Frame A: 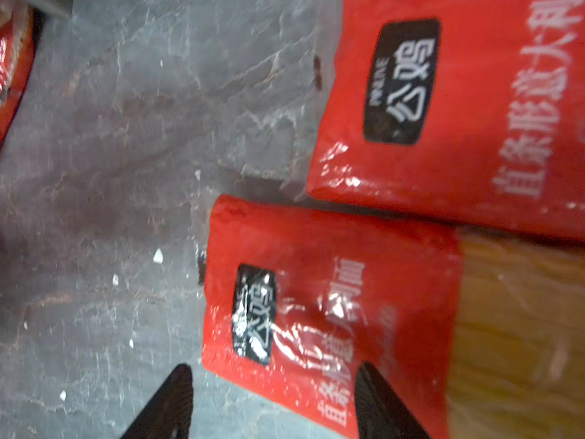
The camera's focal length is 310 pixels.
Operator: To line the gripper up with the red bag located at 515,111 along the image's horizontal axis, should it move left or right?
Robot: Right
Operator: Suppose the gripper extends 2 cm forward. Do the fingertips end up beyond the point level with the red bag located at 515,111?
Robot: No
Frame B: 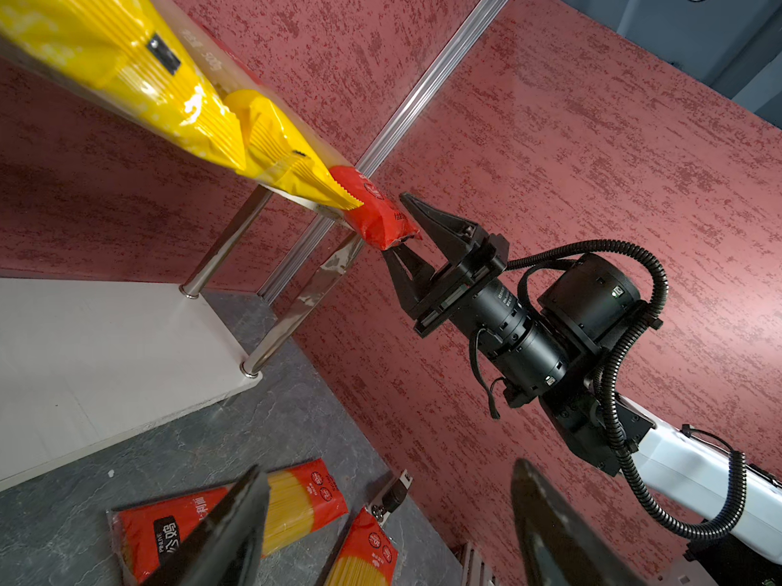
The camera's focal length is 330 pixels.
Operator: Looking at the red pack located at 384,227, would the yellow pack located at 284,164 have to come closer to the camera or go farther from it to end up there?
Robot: Farther
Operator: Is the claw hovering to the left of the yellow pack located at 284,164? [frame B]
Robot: No
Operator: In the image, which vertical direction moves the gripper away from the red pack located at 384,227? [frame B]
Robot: Down
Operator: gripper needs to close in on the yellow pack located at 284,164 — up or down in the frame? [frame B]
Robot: Up
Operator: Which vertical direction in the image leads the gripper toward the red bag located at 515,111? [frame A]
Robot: Up
